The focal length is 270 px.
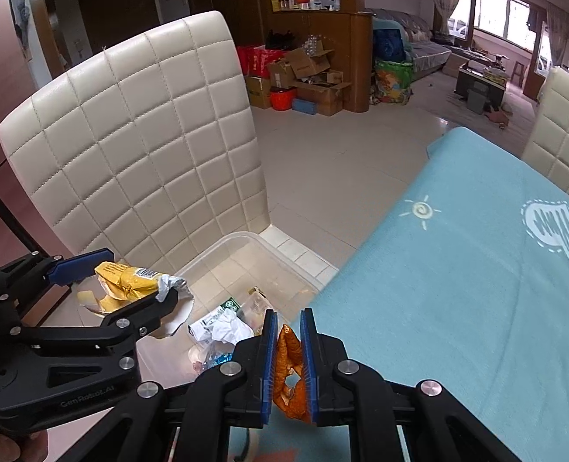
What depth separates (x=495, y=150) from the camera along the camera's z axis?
1.089 feet

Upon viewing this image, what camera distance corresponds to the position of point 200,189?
1.516 feet

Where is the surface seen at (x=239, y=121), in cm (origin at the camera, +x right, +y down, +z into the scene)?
(-7.7, -19.0, 43.4)

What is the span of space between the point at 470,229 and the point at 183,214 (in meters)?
0.45

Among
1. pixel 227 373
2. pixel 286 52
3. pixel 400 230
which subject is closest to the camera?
pixel 227 373

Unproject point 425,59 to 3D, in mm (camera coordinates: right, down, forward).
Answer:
(1713, -2165, 2477)

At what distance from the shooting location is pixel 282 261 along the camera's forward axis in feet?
1.32

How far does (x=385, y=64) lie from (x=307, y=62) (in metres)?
0.76

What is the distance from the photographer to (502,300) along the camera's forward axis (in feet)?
0.58

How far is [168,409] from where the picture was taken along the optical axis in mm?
60

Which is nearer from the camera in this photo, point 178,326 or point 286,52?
point 178,326

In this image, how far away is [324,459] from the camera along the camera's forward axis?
124 mm

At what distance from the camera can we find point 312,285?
0.37 meters

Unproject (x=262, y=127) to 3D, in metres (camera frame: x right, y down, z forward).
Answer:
(-0.170, -0.802, 1.959)

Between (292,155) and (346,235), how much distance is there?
71.6 cm

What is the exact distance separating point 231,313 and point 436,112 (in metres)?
2.58

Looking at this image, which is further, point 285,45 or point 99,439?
point 285,45

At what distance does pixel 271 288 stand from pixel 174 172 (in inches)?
11.94

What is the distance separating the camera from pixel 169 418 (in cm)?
5.9

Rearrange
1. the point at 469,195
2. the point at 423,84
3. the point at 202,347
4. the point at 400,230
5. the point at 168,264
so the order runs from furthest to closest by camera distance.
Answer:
the point at 423,84 > the point at 168,264 > the point at 202,347 > the point at 469,195 > the point at 400,230

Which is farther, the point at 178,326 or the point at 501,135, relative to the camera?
the point at 501,135

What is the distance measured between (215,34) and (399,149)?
1617 millimetres

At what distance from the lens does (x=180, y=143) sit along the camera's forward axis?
1.286 ft
